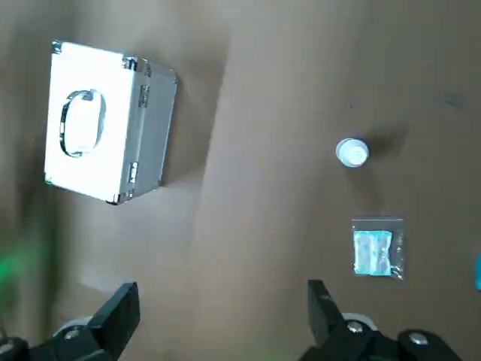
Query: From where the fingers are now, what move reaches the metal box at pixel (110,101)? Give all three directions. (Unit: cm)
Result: You'd move 20.2 cm to the left, 14.6 cm up and 32.7 cm forward.
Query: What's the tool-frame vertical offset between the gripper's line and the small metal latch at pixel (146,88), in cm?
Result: 17.2 cm up in the wrist view.
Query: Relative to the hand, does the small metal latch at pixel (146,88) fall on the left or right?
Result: That's left.
